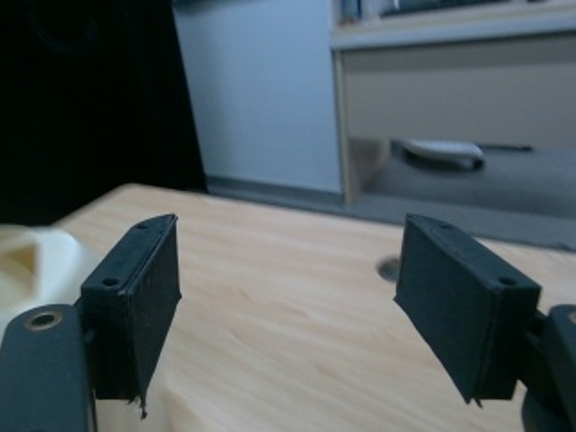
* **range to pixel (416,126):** 58.2 in
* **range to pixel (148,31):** 58.6 in
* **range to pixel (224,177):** 79.9 in
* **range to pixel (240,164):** 76.3 in
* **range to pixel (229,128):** 73.1 in
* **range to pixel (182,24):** 66.3 in
